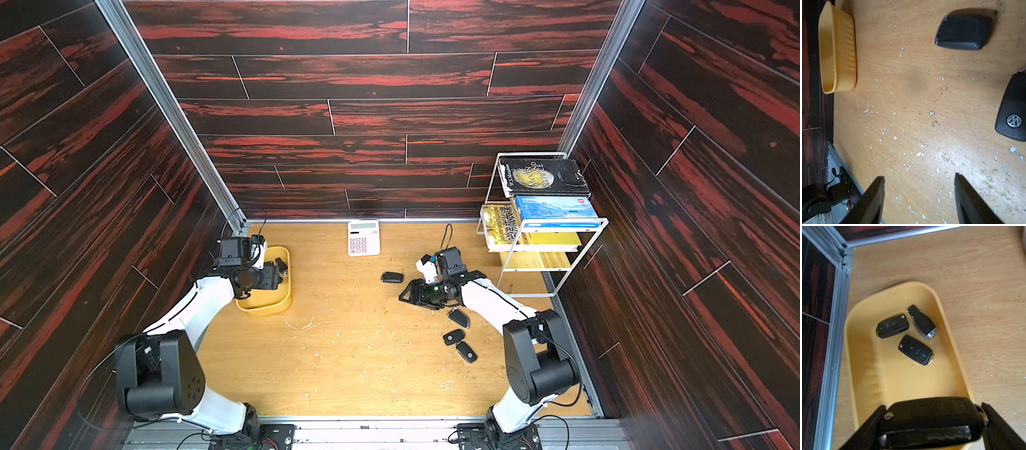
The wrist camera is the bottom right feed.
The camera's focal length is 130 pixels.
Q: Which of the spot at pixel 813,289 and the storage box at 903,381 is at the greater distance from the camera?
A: The spot at pixel 813,289 is deeper.
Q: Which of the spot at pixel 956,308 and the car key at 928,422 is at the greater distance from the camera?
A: The spot at pixel 956,308 is deeper.
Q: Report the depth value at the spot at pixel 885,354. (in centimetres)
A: Looks like 26.6 centimetres.
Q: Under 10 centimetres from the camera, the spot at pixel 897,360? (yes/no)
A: No.
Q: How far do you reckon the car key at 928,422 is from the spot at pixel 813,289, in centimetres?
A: Roughly 42.9 centimetres in a straight line.
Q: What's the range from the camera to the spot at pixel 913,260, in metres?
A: 0.313 metres.
